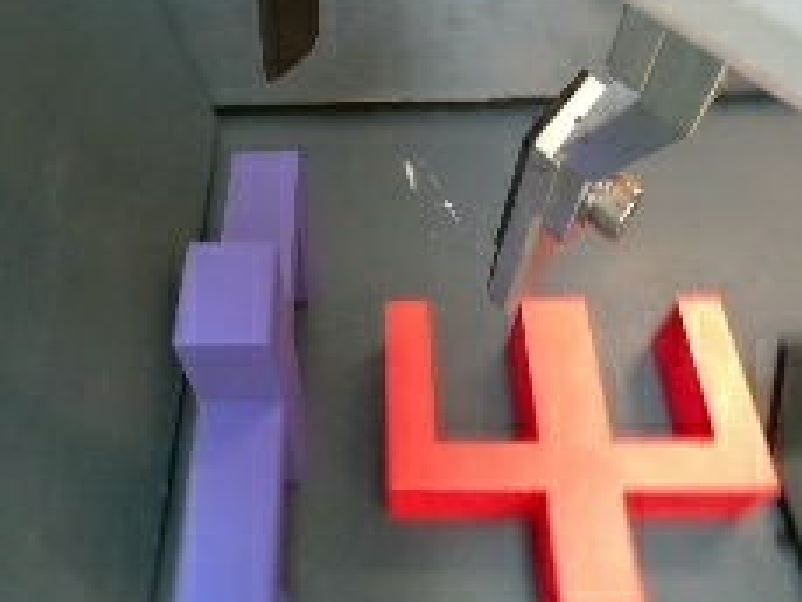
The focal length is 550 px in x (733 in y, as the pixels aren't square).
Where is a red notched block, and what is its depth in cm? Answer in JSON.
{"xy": [579, 488], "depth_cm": 21.7}
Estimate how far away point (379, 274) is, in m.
0.301
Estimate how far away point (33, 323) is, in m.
0.223
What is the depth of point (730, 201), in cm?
31.4
